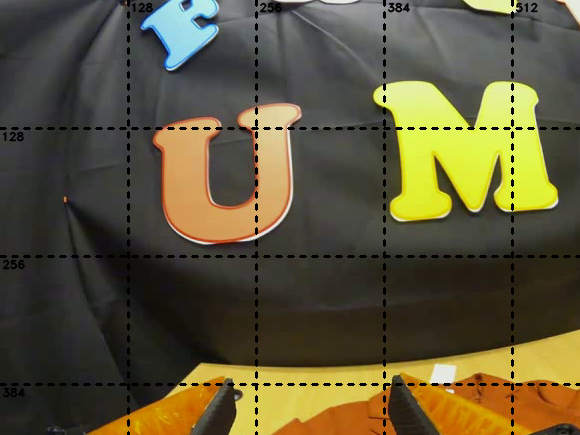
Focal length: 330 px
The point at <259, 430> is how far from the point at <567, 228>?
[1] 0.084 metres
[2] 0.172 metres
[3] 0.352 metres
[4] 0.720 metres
4
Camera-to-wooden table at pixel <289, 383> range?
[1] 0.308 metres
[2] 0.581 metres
2
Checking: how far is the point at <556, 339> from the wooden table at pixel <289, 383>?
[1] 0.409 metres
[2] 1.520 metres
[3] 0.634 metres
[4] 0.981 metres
3
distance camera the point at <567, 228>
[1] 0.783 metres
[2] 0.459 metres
2
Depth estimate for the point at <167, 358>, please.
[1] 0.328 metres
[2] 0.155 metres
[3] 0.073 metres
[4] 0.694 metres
4
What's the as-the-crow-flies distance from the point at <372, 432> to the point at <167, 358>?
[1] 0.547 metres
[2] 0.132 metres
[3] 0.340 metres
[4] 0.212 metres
1
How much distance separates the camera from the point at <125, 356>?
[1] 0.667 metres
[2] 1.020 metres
1
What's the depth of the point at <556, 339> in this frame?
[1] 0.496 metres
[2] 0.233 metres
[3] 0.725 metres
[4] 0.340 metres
1
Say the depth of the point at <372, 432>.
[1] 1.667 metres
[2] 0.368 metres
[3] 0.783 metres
2
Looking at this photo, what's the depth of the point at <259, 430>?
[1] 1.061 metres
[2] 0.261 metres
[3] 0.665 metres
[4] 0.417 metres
4
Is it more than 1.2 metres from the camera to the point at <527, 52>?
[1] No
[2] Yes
1
